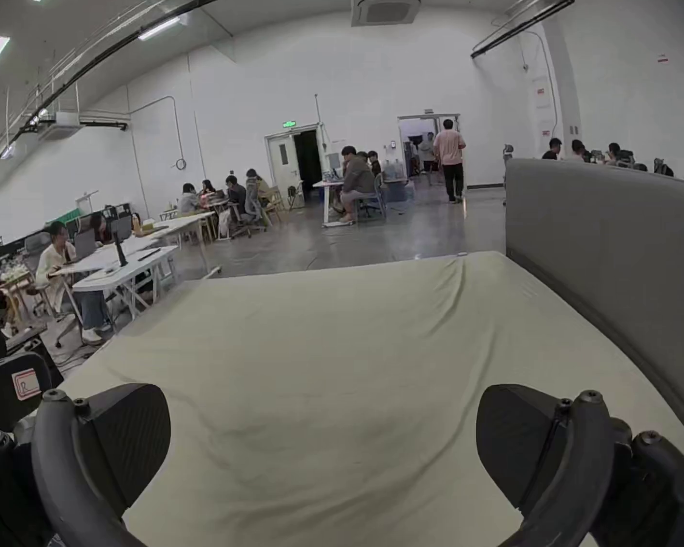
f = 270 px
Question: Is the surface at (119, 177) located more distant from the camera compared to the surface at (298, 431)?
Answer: Yes.

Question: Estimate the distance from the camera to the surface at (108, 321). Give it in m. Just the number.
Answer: 2.0

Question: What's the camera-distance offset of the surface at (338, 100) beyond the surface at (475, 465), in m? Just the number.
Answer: 5.6

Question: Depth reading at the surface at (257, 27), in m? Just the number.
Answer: 5.1

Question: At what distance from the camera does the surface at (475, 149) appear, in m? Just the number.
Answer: 6.3

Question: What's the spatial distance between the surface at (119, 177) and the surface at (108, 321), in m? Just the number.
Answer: 8.0

